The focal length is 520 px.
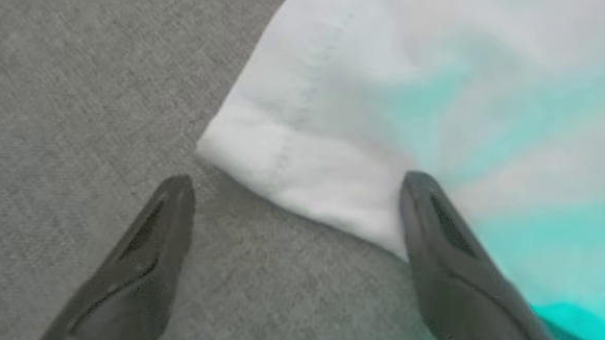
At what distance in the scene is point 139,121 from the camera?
0.123 m

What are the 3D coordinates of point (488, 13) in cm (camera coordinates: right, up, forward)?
(3.9, 3.3, 10.8)

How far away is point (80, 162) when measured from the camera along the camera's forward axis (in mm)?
121

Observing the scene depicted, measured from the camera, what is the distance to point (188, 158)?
4.59 inches

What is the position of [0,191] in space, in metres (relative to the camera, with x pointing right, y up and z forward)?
(-0.073, -0.005, 0.121)

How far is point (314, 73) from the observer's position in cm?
10.8

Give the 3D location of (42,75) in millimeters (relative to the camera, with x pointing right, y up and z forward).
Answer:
(-69, 25, 133)

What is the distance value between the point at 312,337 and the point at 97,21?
0.333 ft

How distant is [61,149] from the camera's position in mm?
123

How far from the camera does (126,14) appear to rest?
13.8 centimetres

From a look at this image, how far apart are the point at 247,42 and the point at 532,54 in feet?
0.215

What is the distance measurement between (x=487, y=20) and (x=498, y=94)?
0.055 ft

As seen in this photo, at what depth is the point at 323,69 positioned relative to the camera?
10.8 cm

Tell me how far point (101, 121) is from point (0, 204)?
31 mm

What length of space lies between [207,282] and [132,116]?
0.046 meters

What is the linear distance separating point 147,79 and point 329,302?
0.234 feet

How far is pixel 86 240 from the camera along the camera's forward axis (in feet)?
0.369

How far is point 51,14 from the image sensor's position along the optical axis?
0.142 metres
